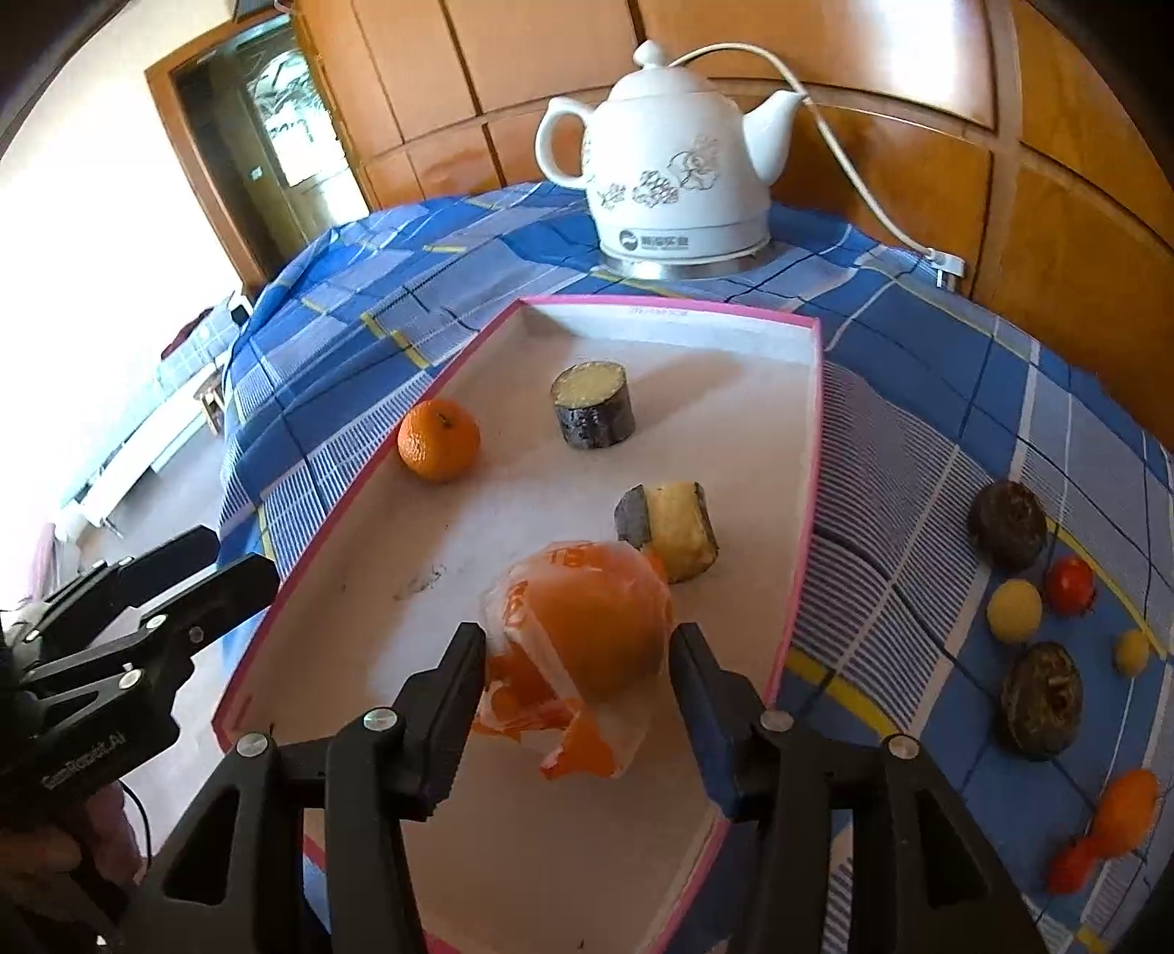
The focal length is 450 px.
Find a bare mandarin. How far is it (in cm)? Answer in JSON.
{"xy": [439, 441], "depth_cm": 19.7}
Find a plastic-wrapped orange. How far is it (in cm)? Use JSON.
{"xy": [595, 624], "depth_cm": 10.0}
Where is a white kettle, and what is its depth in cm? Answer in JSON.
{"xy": [672, 162], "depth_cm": 23.3}
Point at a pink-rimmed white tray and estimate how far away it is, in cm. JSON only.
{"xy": [367, 661], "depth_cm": 16.9}
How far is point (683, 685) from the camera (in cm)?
9.8
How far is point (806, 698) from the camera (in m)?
0.124
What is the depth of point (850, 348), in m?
0.217
